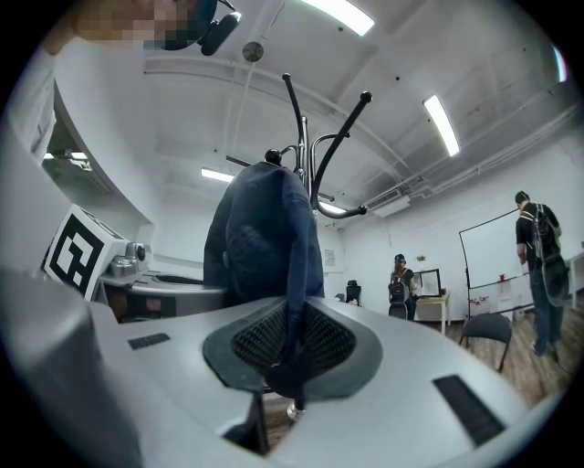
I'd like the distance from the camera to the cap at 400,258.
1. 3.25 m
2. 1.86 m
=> 2. 1.86 m
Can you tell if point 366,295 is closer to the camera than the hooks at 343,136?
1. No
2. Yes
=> 1. No
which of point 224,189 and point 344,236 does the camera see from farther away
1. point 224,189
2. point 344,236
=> 2. point 344,236
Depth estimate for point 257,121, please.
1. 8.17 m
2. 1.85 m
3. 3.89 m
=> 2. 1.85 m
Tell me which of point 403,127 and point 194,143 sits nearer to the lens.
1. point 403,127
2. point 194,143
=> 1. point 403,127
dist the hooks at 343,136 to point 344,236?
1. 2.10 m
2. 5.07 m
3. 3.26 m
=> 2. 5.07 m
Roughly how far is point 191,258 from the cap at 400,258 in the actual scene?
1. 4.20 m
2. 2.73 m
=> 1. 4.20 m
